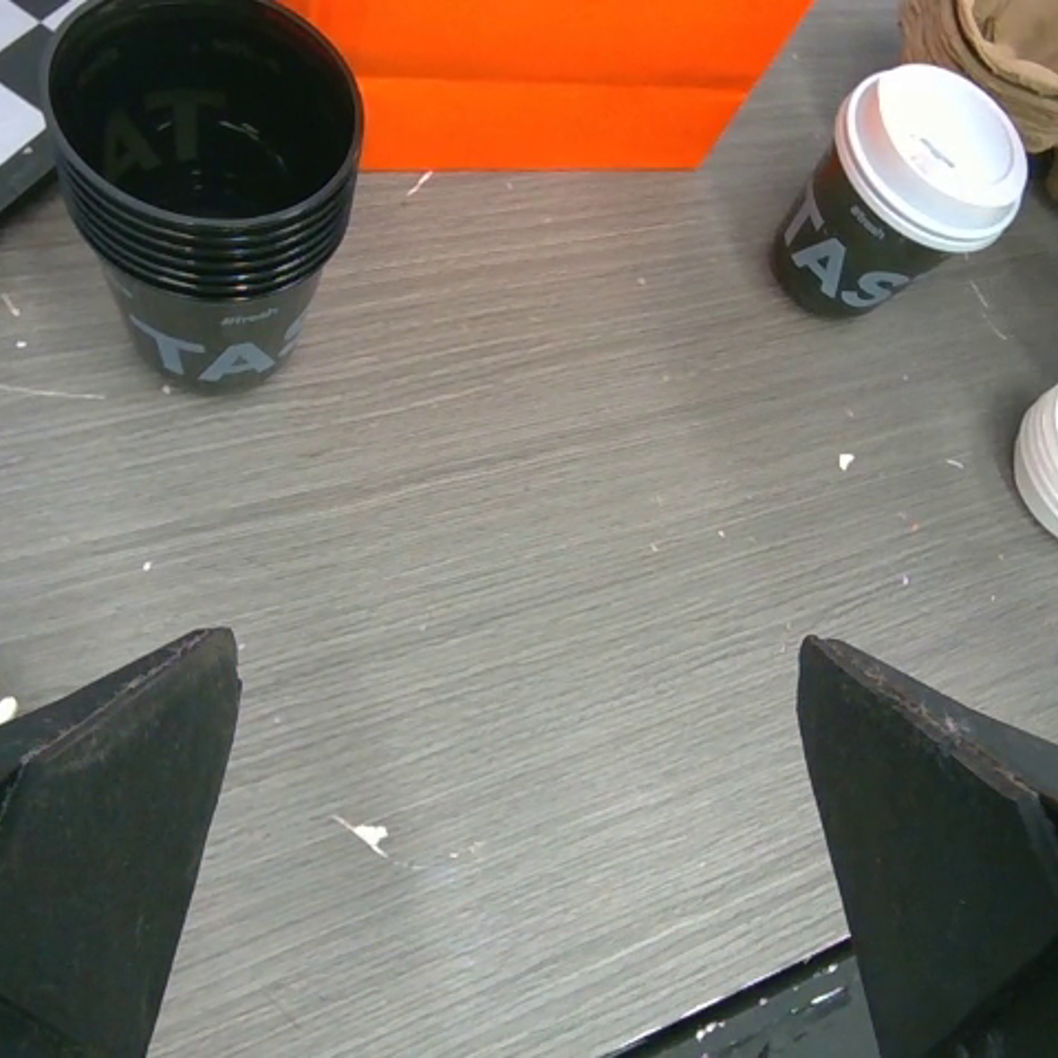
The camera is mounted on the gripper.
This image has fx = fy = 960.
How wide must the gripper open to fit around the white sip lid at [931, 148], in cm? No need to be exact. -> 9 centimetres
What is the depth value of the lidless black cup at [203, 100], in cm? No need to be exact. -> 32 centimetres
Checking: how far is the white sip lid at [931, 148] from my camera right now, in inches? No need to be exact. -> 16 inches
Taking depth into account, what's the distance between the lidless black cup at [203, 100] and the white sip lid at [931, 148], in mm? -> 293 millimetres
